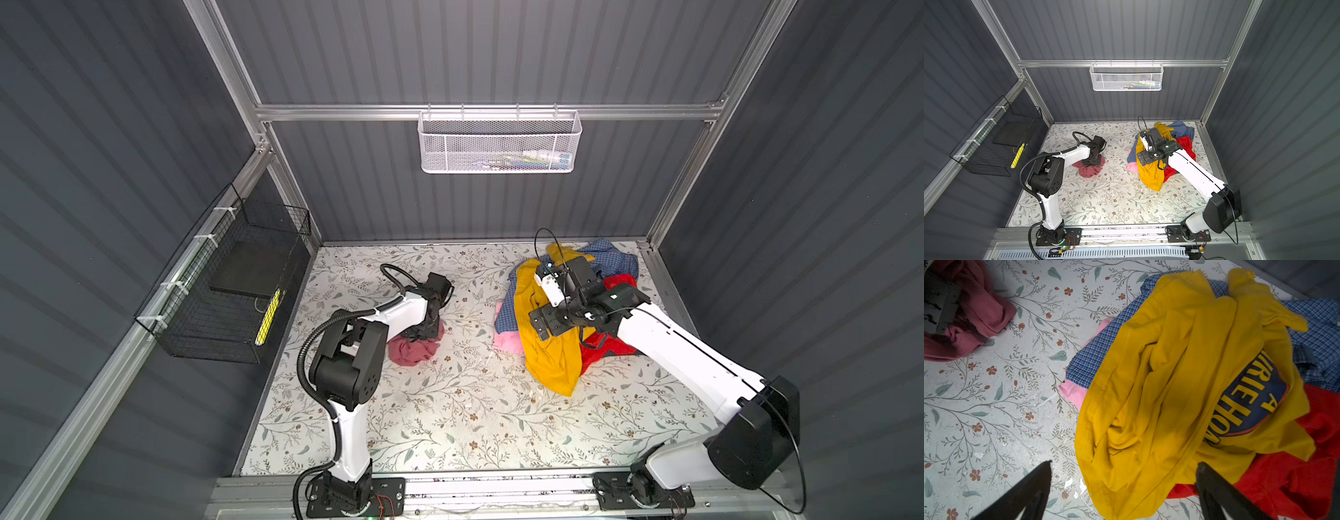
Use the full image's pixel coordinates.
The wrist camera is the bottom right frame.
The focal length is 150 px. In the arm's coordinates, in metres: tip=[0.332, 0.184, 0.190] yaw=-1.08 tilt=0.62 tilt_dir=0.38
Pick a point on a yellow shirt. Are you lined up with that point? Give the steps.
Yellow shirt: at (1160, 394)
Going straight down, the gripper lands at: (1117, 437)
Offset right in the image ≈ 0.052 m
Offset up in the image ≈ 0.053 m
Image right, in the arm's axes = (cos(yaw), sin(yaw)) = (cos(-1.08), sin(-1.08)) = (0.471, -0.882)
Image up, in the arm's axes = (-sin(yaw), cos(yaw)) = (0.882, 0.471)
Move = offset right · image right + offset up · image up = 0.052 · (0.471, -0.882) + 0.053 · (0.882, 0.471) = (0.071, -0.021) m
Target = tip + move = (0.332, 0.184) + (0.071, -0.021) = (0.403, 0.163) m
Distance to move = √(0.071² + (-0.021)²) = 0.074 m
Lined up (within 0.02 m)? 0.074 ≥ 0.02, so no
